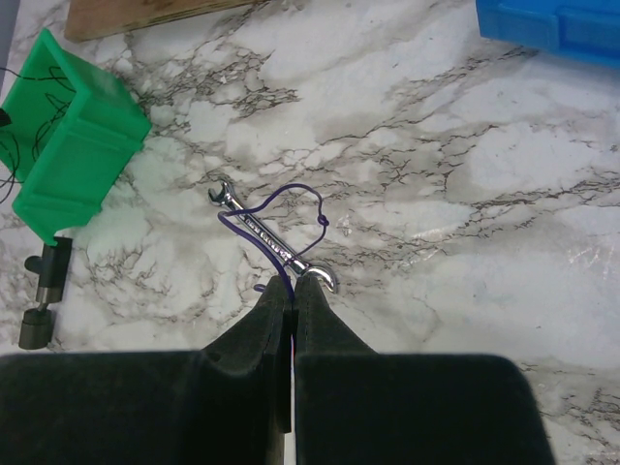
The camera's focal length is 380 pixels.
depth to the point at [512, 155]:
229 mm
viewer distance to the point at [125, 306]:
382 mm
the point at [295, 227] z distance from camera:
297 mm
